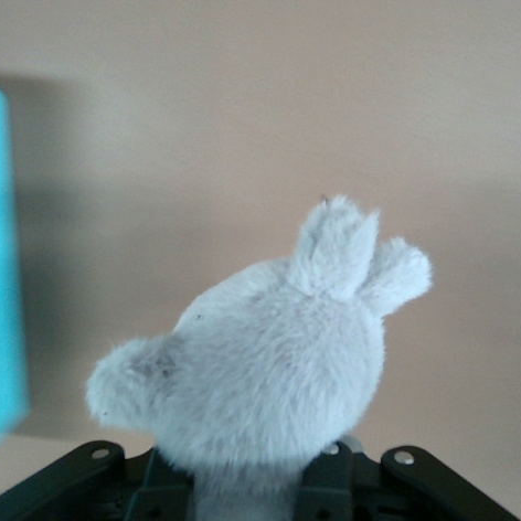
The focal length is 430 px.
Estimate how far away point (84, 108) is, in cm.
33.4
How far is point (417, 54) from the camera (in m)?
0.312
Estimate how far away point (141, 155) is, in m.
0.342
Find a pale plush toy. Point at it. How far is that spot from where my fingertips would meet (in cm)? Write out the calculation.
Where the fingertips would meet: pixel (266, 431), depth ≈ 16.4 cm
Pale plush toy: pixel (264, 372), depth ≈ 10.6 cm
Forward = object depth − fingertip depth = 10.6 − 16.4 = -5.8 cm
Right of the fingertips ≈ 0.3 cm
Down from the fingertips ≈ -3.7 cm
Straight-line distance = √(forward² + right² + down²) = √((-5.8)² + 0.3² + (-3.7)²) = 6.9 cm
